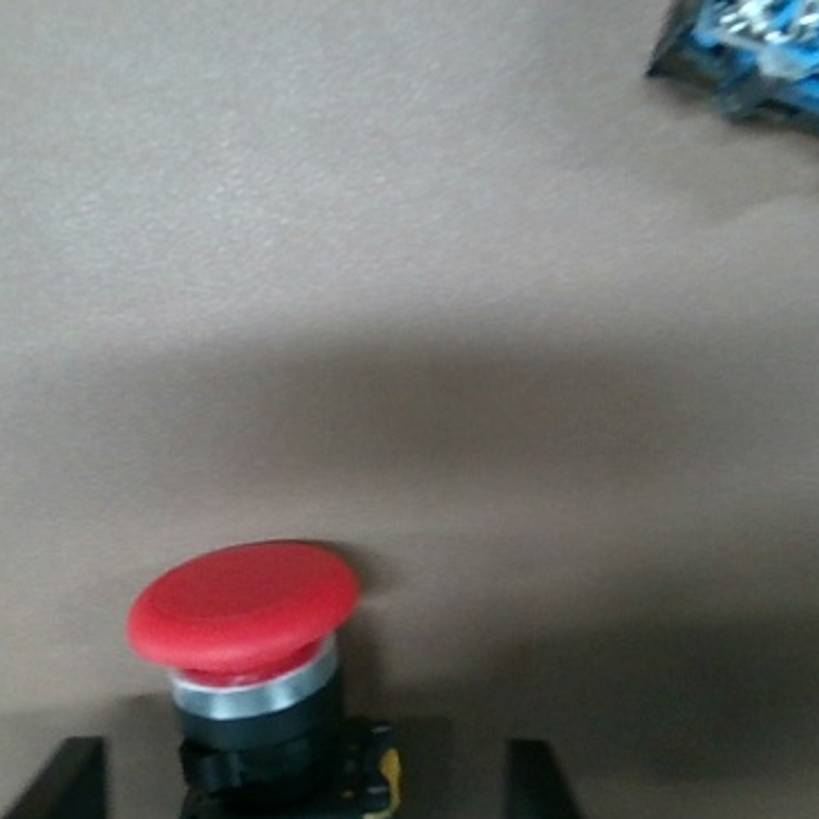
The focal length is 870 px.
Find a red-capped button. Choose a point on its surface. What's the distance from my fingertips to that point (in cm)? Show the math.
Where the fingertips would meet: at (306, 774), depth ≈ 16.4 cm
Red-capped button: at (242, 609), depth ≈ 14.1 cm
Ahead = object depth - fingertip depth = 14.1 - 16.4 = -2.3 cm
Right of the fingertips ≈ -0.9 cm
Down from the fingertips ≈ -3.6 cm
Total distance = sqrt(ahead^2 + right^2 + down^2) = sqrt((-2.3)^2 + (-0.9)^2 + (-3.6)^2) = 4.4 cm
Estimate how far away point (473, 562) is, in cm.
16.5
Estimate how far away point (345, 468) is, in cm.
16.3
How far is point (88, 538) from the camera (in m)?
0.167
